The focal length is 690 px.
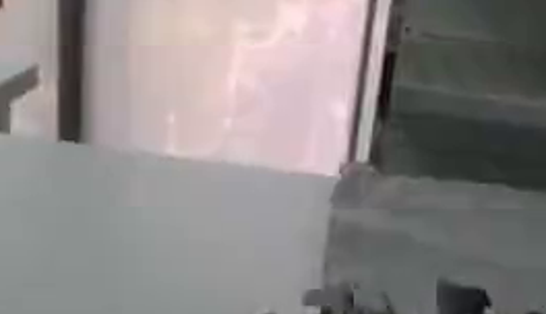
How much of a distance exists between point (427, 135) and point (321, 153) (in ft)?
1.20

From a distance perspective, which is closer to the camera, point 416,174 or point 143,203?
point 143,203

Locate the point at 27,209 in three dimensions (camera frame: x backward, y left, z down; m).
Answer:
(-0.408, 0.137, 0.030)

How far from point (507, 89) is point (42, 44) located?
1160 mm

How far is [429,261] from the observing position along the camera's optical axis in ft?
1.27

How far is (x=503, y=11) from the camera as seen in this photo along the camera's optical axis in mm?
1313

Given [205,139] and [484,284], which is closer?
[484,284]

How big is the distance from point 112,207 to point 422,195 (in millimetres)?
207

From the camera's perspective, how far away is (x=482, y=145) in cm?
137.2

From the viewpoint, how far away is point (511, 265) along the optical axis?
39.1 centimetres

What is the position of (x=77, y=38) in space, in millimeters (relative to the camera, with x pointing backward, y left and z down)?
(-1685, 460, -285)

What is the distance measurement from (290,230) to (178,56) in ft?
4.33

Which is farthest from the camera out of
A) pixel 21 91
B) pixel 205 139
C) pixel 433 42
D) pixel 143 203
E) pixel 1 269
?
pixel 205 139

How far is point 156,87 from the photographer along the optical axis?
5.605 ft

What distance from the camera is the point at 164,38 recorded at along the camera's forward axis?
166.6 cm

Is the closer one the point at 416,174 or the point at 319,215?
the point at 319,215

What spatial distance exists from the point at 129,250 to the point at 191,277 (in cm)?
4.2

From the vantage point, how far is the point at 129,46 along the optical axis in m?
1.69

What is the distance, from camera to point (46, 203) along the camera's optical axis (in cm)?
41.8

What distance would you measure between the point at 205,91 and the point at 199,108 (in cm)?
4.5

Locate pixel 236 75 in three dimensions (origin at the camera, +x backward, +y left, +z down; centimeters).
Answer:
(-166.2, 8.3, -19.7)

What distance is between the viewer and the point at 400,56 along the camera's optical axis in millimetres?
1155

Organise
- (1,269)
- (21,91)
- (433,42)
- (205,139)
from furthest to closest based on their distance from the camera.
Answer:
(205,139)
(433,42)
(21,91)
(1,269)
